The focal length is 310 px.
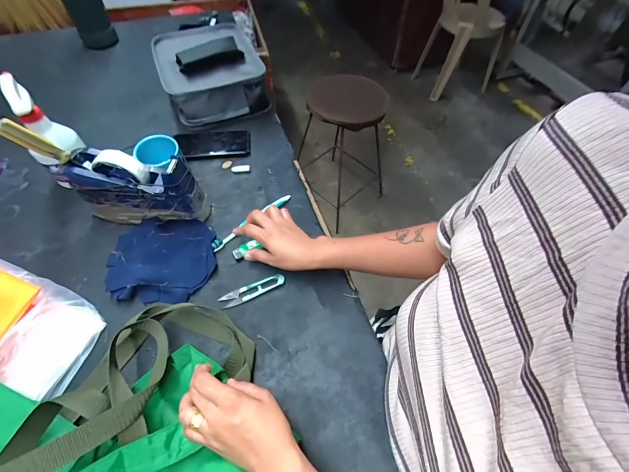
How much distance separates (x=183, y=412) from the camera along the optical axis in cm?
32.6

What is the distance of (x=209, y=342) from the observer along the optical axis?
45.1 centimetres

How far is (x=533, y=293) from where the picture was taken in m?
0.197

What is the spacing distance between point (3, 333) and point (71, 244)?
176 mm

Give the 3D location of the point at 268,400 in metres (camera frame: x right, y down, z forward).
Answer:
(-0.051, 0.179, 0.342)

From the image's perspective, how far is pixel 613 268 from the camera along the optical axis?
160 mm

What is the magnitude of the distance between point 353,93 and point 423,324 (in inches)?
48.46

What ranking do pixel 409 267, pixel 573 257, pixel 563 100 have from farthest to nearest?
pixel 563 100 → pixel 409 267 → pixel 573 257

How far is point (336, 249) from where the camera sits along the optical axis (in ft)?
1.509

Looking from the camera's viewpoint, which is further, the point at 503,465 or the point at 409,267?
the point at 409,267

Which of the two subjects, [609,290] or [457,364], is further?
[457,364]

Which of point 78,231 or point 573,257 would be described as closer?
point 573,257

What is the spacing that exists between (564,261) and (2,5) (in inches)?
82.31

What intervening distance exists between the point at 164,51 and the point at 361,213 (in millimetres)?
1085

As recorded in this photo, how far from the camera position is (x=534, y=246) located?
204 mm

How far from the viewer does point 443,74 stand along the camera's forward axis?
195.9 centimetres

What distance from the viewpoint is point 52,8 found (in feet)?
4.471

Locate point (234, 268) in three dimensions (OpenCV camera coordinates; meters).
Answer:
(-0.131, 0.053, 0.518)

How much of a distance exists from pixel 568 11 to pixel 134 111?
86.09 inches

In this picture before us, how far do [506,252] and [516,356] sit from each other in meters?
0.069

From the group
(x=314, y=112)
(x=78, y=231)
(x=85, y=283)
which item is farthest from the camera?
(x=314, y=112)

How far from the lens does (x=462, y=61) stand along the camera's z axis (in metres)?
1.962

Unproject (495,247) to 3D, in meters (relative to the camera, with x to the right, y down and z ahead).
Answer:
(0.131, 0.008, 0.228)
